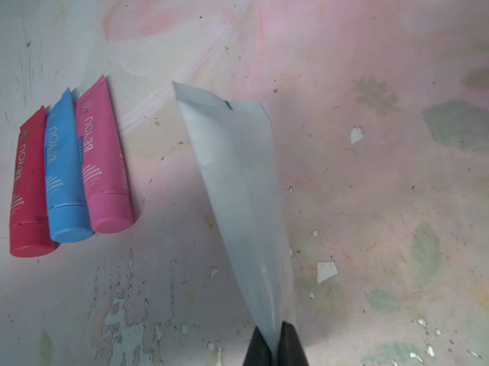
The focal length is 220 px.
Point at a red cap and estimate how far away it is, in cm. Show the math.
Location: (31, 243)
Edges: (31, 222), (34, 256)
Apparent size = sqrt((34 - 31)**2 + (256 - 222)**2) = 34 px
Physical size ~ 2.9 cm
Distance = focal length * physical size / apparent size = 220 * 2.9 / 34 = 18.8 cm
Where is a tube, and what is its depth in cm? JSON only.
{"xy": [105, 180], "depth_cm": 18.0}
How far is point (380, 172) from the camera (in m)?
0.151
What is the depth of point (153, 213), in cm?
19.0
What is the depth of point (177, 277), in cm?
17.7
